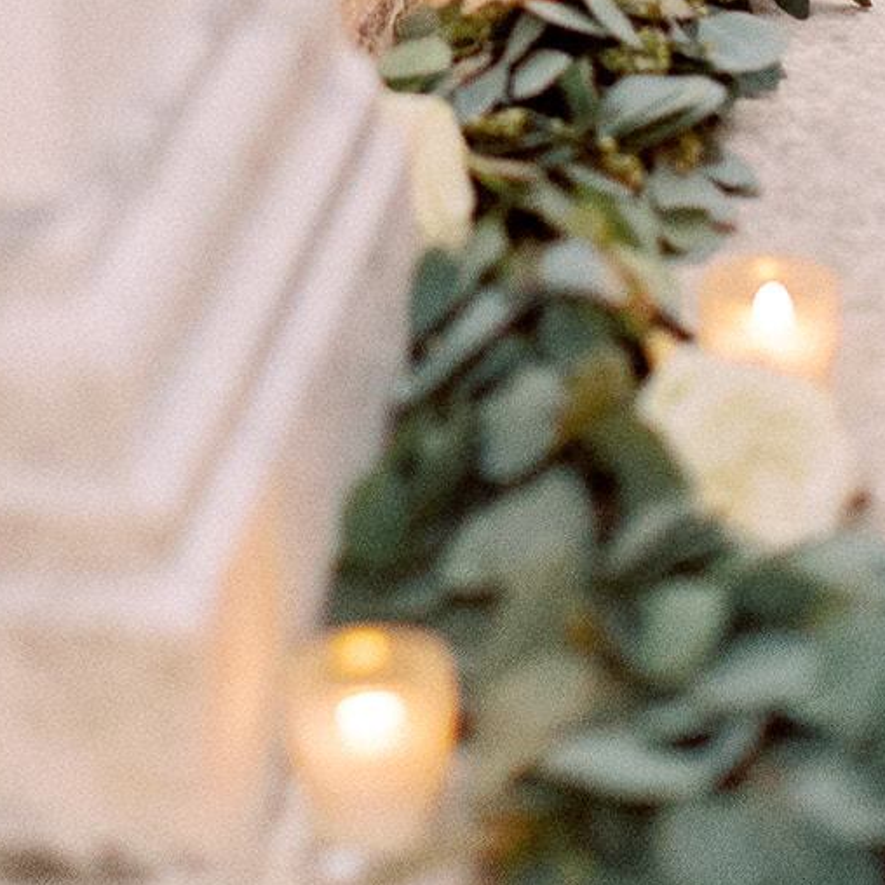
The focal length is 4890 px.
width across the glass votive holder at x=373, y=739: 0.05 meters.
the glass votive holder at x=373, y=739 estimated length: 0.07 meters.
